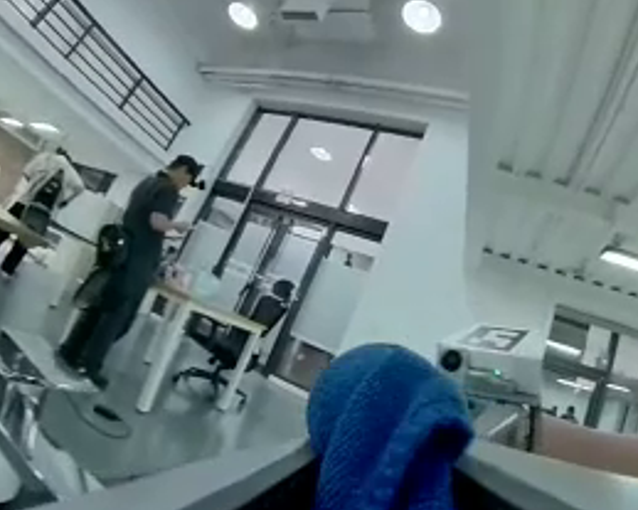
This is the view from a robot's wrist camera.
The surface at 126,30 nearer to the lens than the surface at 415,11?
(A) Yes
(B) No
(B)

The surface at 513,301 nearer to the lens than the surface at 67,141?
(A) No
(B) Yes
(B)

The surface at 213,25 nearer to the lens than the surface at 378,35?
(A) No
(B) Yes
(A)

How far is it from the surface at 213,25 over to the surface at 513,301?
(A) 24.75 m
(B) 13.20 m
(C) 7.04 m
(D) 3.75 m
(C)

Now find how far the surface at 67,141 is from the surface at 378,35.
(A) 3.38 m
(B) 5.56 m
(B)

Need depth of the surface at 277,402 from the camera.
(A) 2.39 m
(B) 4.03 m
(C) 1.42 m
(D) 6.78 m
(B)

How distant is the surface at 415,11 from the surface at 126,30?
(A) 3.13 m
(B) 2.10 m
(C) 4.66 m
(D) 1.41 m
(C)

